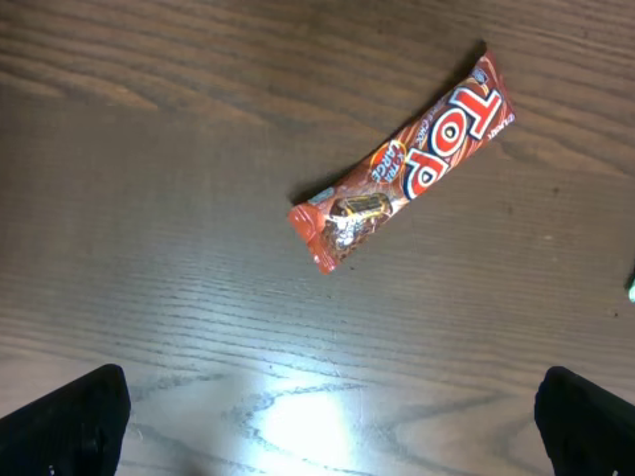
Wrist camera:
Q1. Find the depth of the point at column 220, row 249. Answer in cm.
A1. The camera is 30.4 centimetres from the point at column 220, row 249.

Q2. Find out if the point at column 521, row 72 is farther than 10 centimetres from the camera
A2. Yes.

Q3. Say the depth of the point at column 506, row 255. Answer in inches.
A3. Roughly 12.6 inches.

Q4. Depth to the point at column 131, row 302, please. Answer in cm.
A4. It's roughly 30.5 centimetres from the lens.

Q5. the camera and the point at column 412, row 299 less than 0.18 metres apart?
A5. No.

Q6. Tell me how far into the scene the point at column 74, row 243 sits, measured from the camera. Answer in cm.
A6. The depth is 29.7 centimetres.

